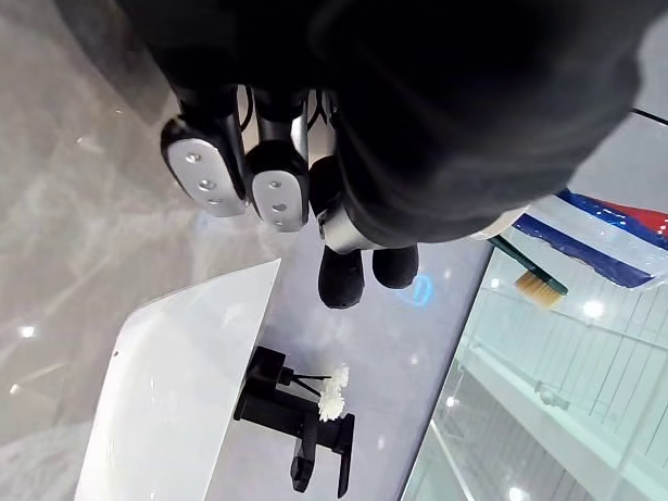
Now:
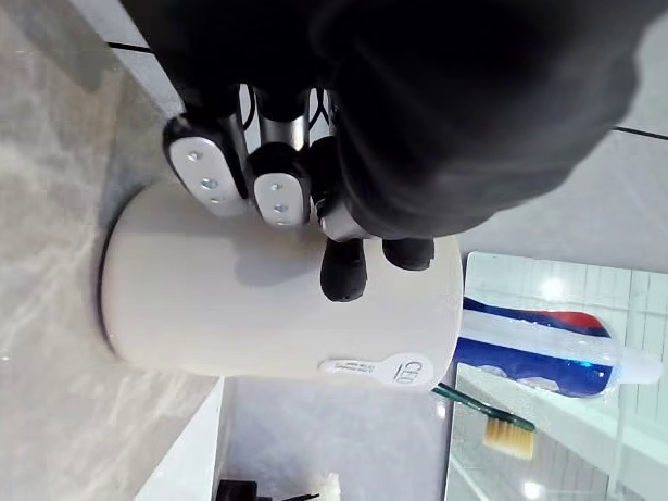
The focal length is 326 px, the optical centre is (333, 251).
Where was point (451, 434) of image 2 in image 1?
[447, 369]
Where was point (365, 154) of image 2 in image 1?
on the gripper
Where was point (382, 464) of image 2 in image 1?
[383, 377]
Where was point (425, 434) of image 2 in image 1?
[424, 363]
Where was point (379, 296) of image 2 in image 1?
hidden
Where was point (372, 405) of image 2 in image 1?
[385, 328]
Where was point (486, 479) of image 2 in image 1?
[468, 415]
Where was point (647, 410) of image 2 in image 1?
[635, 401]
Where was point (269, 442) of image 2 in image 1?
[298, 334]
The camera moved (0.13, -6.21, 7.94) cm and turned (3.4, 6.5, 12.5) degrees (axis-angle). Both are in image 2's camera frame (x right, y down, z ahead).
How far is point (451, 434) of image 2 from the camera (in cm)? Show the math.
In image 1: (447, 369)
Lens distortion: small
With the camera's turn undone = (447, 369) rotated by (-3.4, -6.5, -12.5) degrees = (433, 363)
Disparity in y = 363 - 434 = -71 px
Pixels from centre = 363 - 251 = 112 px
Depth = (focal length * move down - pixels from centre * move ahead) / disparity = (326 * (-6.21) - 112 * 7.94) / (-71) = (-2024.46 - 889.28) / (-71) = -2913.74 / (-71) = 41.0 cm
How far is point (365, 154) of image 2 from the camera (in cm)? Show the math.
In image 1: it moves with the camera, so can't triangulate
Depth ~ 6.1 cm
